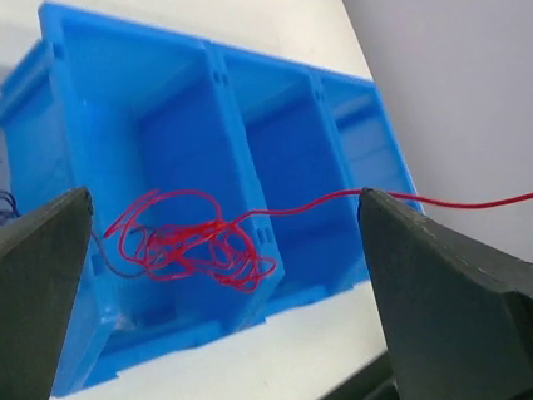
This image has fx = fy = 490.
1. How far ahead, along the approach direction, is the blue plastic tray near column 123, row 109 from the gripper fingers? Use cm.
23.5
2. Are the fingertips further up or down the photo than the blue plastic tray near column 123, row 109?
down
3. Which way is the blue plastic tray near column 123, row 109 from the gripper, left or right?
left
